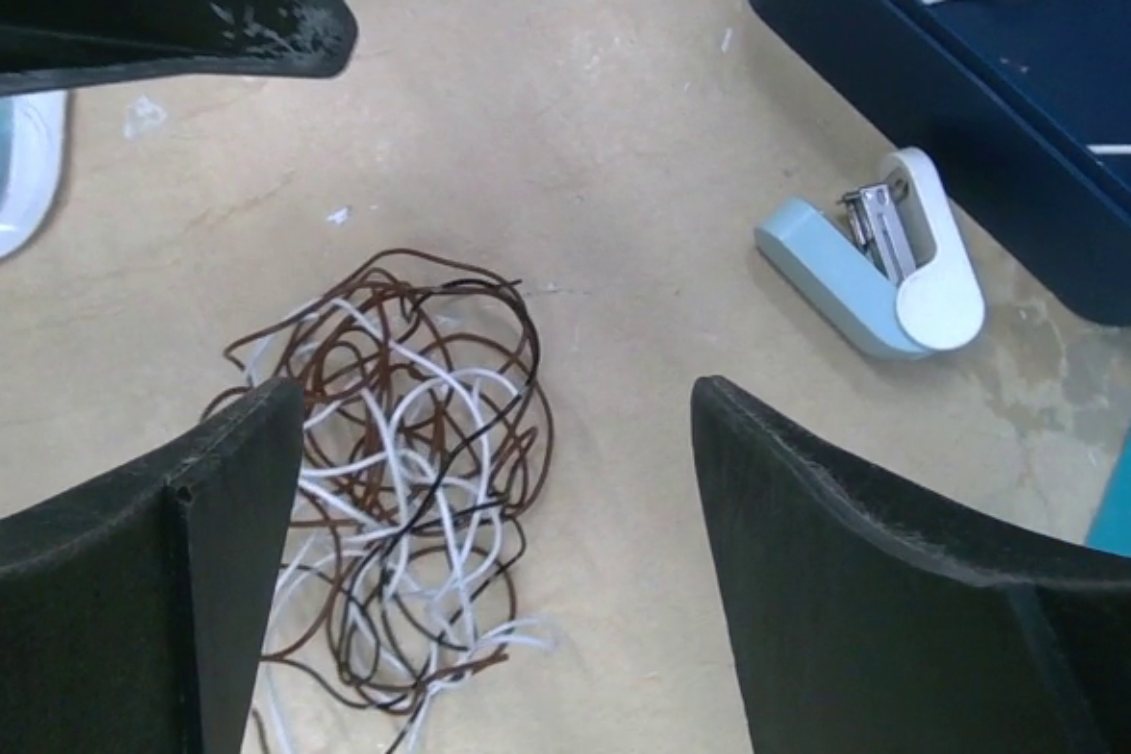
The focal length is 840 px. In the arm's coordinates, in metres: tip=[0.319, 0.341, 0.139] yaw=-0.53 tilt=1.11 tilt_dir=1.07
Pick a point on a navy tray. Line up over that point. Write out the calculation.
Navy tray: at (1114, 60)
Going straight down, the gripper lands at: (520, 432)
Offset right in the picture ≈ 0.207 m
Offset up in the picture ≈ 0.126 m
Picture right, in the arm's axes = (cos(yaw), sin(yaw)) = (cos(-0.53), sin(-0.53)) = (0.863, -0.506)
Picture up, in the arm's axes = (-sin(yaw), cos(yaw)) = (0.506, 0.863)
Move = offset right * picture right + offset up * picture up = 0.207 * (0.863, -0.506) + 0.126 * (0.506, 0.863) = (0.242, 0.004) m
Goal = tip + move = (0.319, 0.341) + (0.242, 0.004) = (0.561, 0.345) m
Length of the move = sqrt(0.242^2 + 0.004^2) = 0.242 m
Already lined up (within 0.02 m)? 0.242 >= 0.02, so no
